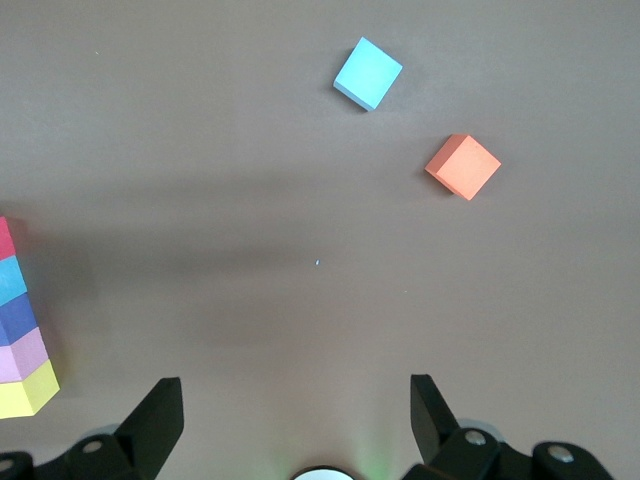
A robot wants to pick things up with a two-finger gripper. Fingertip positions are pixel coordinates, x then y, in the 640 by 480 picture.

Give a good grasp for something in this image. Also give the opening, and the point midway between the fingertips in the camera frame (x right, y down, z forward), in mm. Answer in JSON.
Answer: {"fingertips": [[339, 58], [391, 95]], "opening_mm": 81, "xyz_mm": [55, -209, 491]}

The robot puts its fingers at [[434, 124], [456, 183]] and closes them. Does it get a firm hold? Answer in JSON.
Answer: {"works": false, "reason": "finger_hits_object"}

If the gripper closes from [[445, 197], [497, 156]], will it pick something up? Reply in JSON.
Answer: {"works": true}

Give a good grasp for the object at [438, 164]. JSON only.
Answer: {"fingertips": [[427, 179], [486, 146]]}

